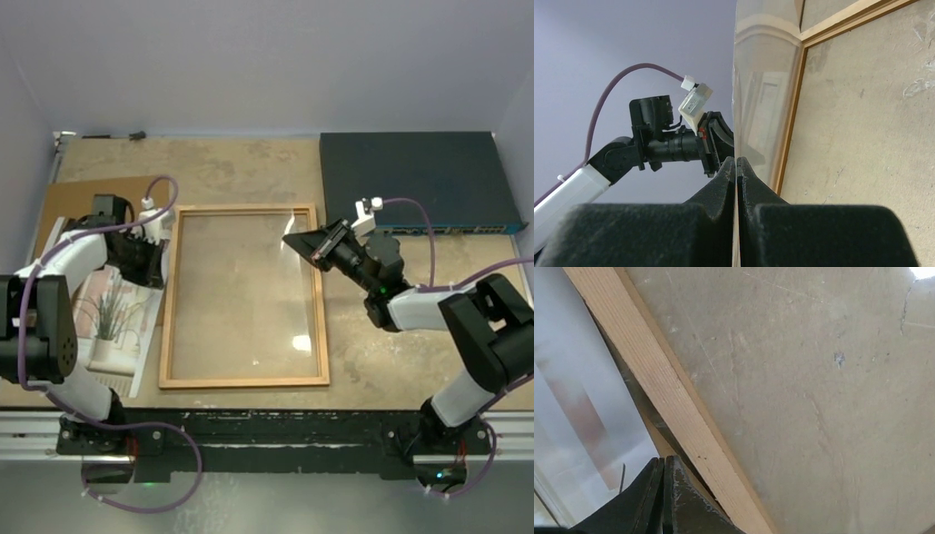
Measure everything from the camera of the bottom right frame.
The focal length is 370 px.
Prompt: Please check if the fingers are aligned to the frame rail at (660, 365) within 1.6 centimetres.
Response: No

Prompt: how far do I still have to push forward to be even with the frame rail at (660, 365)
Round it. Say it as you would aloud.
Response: Two centimetres

